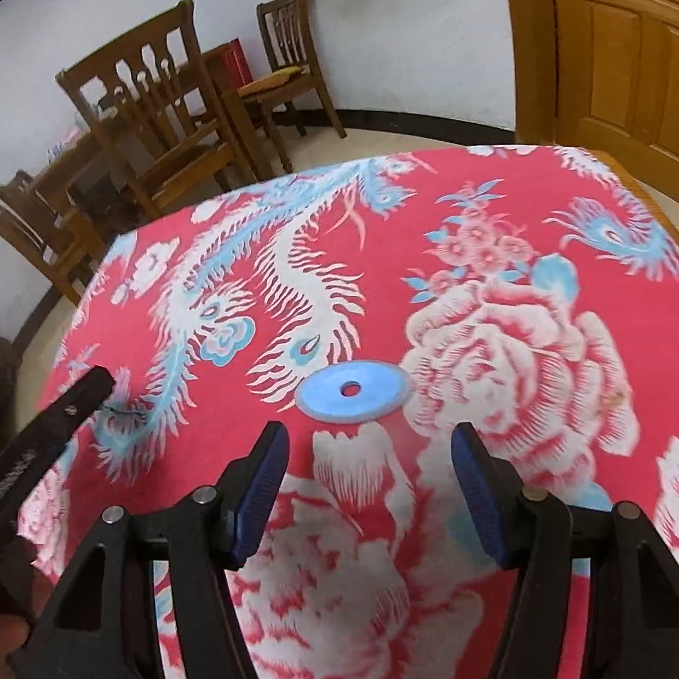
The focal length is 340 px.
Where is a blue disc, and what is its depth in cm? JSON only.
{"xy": [377, 388], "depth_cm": 14.7}
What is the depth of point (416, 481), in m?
0.125
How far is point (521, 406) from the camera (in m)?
0.132
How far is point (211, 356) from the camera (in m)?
0.183
